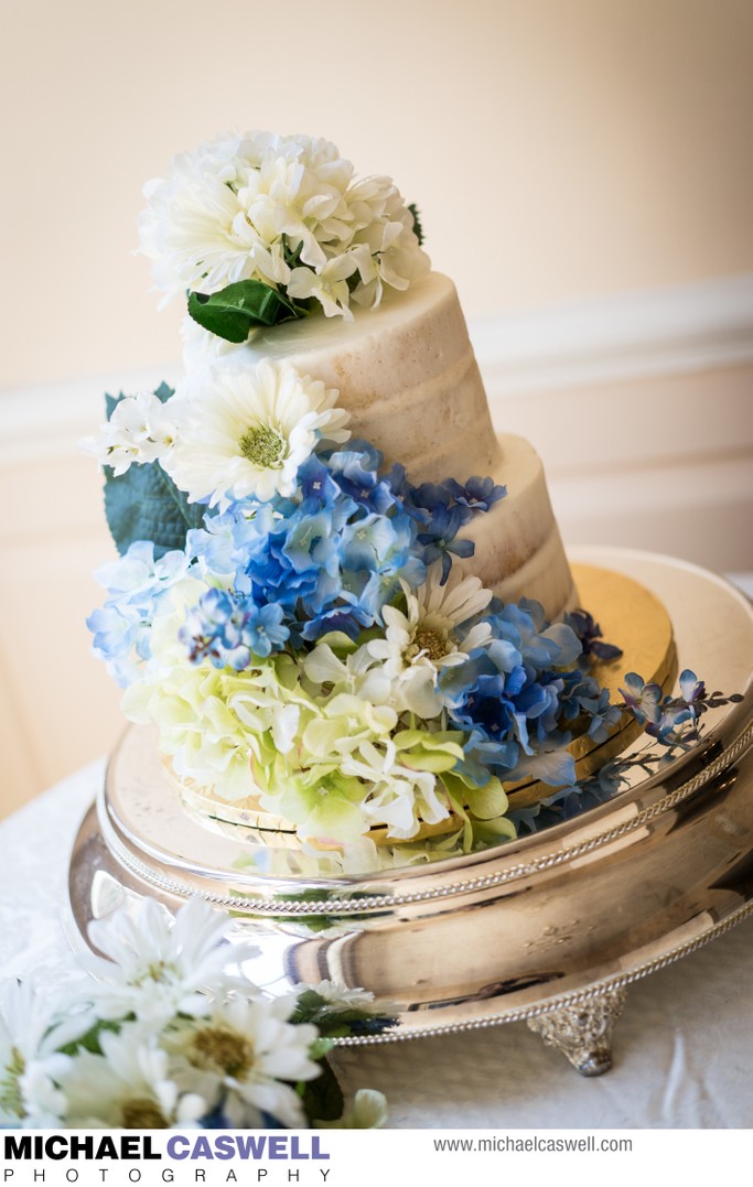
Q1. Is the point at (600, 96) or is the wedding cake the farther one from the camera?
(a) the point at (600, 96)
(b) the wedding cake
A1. (a)

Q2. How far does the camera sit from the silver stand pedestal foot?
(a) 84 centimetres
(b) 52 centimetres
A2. (a)

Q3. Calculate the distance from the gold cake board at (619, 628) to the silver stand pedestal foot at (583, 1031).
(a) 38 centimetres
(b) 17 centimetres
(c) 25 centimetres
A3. (c)

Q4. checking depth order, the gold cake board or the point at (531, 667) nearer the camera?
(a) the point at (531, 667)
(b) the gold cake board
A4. (a)

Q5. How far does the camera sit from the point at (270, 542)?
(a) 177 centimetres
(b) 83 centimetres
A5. (b)

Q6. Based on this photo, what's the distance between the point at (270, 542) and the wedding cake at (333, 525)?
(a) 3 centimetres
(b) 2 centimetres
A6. (a)

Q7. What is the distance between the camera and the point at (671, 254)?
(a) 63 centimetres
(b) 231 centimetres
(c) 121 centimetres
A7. (c)

